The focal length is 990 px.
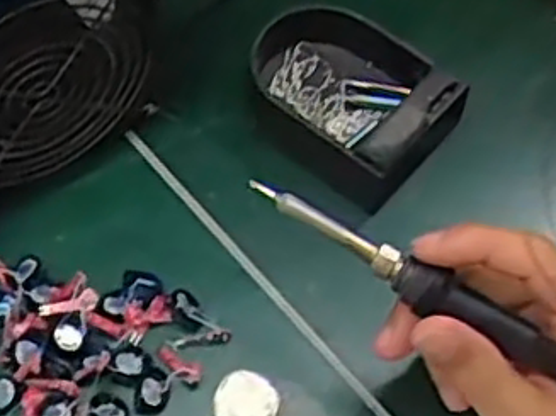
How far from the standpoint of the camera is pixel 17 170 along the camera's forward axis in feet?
1.52

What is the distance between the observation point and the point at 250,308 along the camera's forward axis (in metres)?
0.45

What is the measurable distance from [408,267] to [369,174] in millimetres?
105

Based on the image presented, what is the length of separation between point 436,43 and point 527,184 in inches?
4.03

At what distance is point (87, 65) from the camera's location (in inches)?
17.46

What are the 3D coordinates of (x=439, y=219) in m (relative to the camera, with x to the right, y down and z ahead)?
(0.098, 0.007, 0.603)

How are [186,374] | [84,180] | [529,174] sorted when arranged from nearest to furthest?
1. [186,374]
2. [84,180]
3. [529,174]

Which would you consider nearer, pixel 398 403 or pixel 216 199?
pixel 398 403

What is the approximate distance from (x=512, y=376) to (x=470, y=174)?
23.8 centimetres

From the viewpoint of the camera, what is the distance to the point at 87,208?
0.48m

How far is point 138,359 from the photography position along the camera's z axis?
432 mm

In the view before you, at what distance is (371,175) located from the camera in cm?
46.9

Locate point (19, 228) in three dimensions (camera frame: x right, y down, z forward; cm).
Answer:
(-12.2, 1.0, 46.6)

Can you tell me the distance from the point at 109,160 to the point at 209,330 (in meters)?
0.11

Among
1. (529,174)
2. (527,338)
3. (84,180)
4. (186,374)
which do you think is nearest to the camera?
(527,338)

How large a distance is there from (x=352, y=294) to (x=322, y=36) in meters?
0.15

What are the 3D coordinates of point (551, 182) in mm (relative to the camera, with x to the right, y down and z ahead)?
(162, -15, 591)

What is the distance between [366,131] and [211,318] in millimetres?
128

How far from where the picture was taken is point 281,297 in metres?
0.46

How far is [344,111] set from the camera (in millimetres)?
509

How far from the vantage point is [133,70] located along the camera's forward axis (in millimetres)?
467

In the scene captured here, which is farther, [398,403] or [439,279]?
[398,403]
